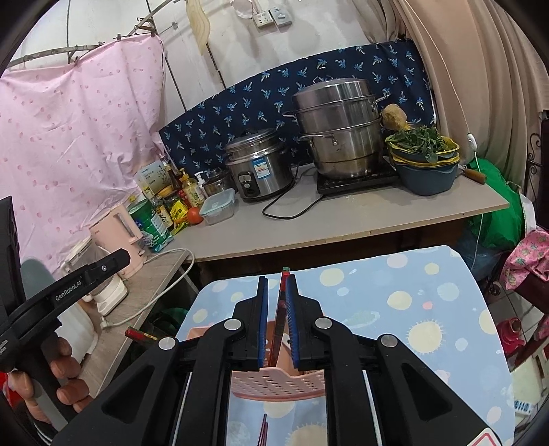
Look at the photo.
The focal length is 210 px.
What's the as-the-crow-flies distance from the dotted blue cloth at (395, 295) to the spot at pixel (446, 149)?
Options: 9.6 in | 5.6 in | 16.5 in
16.5 in

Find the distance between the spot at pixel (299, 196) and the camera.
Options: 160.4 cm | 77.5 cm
77.5 cm

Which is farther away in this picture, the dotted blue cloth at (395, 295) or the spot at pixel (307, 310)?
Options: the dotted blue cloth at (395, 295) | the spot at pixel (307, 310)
the dotted blue cloth at (395, 295)

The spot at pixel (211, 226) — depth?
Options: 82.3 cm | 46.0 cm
82.3 cm

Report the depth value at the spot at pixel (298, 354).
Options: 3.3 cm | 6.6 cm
6.6 cm

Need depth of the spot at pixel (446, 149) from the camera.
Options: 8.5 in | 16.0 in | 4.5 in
16.0 in

